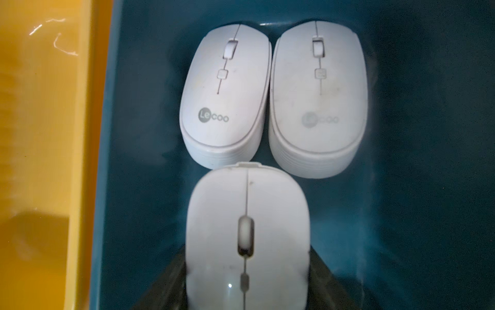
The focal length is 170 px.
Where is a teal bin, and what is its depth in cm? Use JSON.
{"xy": [403, 214], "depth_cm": 9.9}
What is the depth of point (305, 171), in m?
0.113
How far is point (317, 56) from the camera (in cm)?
10.6
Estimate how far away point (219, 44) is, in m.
0.116
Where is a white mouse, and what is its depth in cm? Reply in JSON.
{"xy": [248, 224], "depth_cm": 7.4}
